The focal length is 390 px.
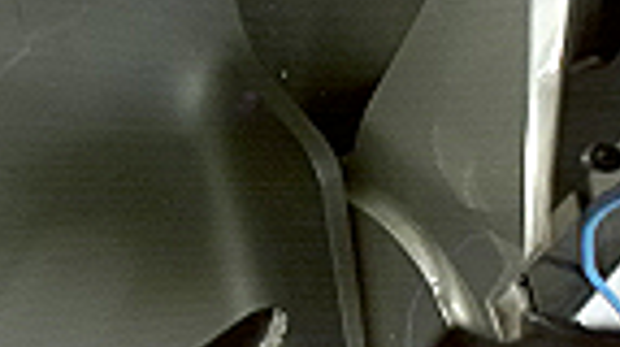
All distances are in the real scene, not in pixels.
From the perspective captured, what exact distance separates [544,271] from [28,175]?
18.5 cm

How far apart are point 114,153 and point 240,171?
0.05 m

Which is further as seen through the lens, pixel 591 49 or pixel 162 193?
pixel 162 193

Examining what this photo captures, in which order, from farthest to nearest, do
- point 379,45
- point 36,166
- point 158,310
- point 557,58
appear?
point 379,45 → point 158,310 → point 36,166 → point 557,58

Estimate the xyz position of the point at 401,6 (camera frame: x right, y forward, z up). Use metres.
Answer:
(0.061, 0.257, 0.111)

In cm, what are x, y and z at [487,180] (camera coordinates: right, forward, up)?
(5.4, 11.6, -0.2)

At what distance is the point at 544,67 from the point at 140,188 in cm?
14.2

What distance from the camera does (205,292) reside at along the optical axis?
17.0 centimetres

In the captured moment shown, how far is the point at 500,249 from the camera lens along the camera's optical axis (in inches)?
4.66

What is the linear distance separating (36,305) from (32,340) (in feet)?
0.04

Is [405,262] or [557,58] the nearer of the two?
[557,58]

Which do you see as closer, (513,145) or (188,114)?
(513,145)

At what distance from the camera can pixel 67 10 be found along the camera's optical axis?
13.3cm

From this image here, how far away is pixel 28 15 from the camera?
0.13 metres

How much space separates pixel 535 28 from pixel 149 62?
0.425ft

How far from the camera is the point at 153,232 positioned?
15.6cm

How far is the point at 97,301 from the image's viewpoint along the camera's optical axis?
0.15 metres

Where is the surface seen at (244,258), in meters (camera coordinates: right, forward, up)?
(-0.029, 0.172, -0.037)

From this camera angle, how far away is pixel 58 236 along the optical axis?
139mm

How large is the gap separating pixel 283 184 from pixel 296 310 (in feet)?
0.20

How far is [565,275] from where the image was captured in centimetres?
15.1

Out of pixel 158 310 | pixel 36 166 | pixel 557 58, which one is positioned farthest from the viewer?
pixel 158 310

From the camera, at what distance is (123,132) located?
146 millimetres
